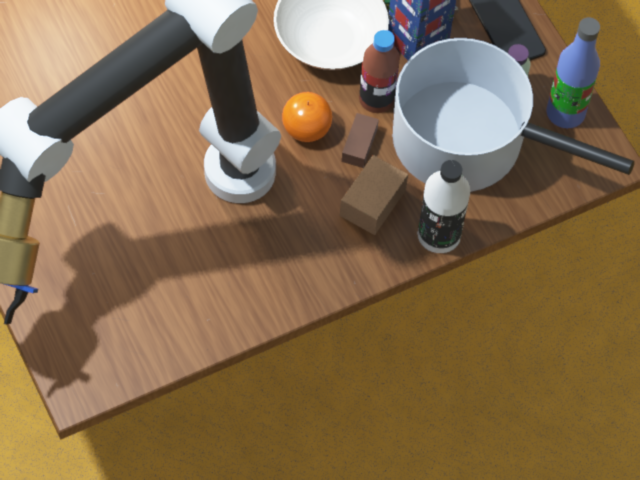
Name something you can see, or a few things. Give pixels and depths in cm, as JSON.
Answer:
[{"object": "bowl", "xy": [329, 30], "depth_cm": 315.2}]

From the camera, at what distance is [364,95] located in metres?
3.063

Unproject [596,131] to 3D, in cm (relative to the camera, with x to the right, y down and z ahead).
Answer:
(41.9, -16.4, 308.9)

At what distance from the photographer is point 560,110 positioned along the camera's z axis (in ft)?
10.017

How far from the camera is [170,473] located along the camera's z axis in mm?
3575

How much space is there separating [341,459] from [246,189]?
787 mm

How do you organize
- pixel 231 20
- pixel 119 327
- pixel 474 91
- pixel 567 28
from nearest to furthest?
pixel 231 20 < pixel 119 327 < pixel 474 91 < pixel 567 28

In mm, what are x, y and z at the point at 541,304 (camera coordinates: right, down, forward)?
(408, 119, 3758)

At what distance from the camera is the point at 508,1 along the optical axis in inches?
125.38

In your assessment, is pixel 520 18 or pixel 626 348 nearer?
pixel 520 18

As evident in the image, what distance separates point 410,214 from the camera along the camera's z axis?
301.0cm

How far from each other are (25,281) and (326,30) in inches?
27.76

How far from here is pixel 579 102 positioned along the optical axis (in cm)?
302.6

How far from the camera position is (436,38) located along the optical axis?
3.108m

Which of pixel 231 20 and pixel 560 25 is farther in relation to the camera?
pixel 560 25

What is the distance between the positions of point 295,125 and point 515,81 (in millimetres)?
334

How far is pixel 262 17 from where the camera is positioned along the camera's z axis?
10.377ft

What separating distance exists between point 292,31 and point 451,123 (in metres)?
0.286
